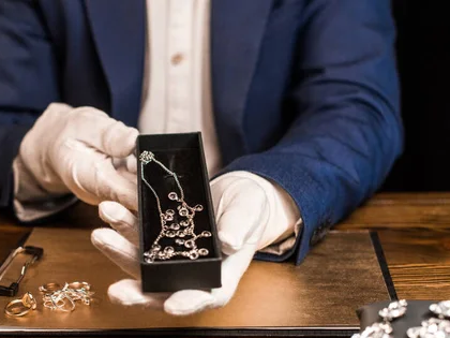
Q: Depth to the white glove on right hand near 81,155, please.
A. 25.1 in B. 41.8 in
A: B
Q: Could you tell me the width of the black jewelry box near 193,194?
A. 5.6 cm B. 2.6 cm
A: A
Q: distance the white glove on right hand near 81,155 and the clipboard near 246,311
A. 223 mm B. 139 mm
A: A
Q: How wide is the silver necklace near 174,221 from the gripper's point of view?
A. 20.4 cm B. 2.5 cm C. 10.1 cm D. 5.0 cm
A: D
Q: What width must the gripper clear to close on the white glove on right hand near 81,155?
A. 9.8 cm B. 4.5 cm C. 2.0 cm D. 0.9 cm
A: A
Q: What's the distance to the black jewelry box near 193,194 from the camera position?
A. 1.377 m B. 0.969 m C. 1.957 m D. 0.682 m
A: B
